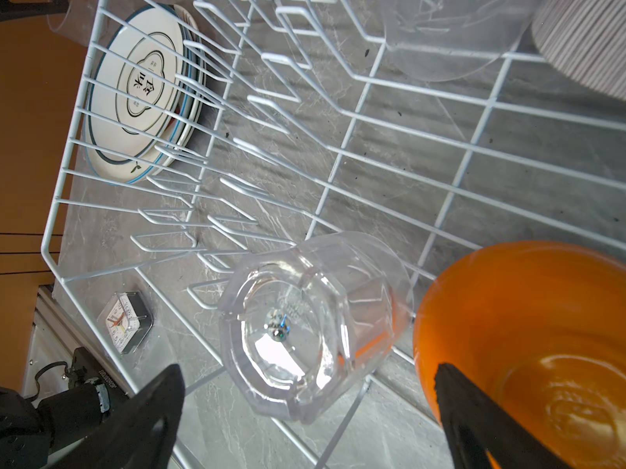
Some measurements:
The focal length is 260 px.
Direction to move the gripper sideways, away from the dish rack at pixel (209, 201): right.
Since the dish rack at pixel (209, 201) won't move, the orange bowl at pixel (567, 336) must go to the left in the image to meet it.
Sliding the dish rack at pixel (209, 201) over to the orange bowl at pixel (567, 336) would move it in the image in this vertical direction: down.
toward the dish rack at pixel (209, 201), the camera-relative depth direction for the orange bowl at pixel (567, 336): farther
